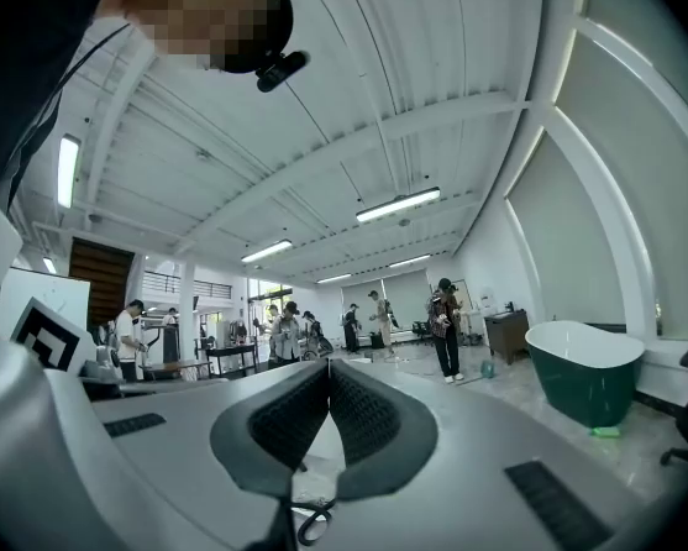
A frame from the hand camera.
is the spot at pixel (389, 119) closer than 0.6m to the camera
No
please estimate depth for the spot at pixel (182, 326)
2.75m
How far does the camera sit from the spot at pixel (490, 204)?
2.75m
Which sits in front relative to the camera, the spot at pixel (400, 257) or the spot at pixel (229, 197)?
The spot at pixel (229, 197)
The spot at pixel (406, 365) is how far from the camera?
3.77m
What is the distance between the spot at pixel (381, 263) and the spot at pixel (389, 119), measured point to point?
3.84m
The spot at pixel (381, 263) — depth?
5.05m
how far is it the spot at pixel (229, 197) to the spot at pixel (406, 365)
4.46m
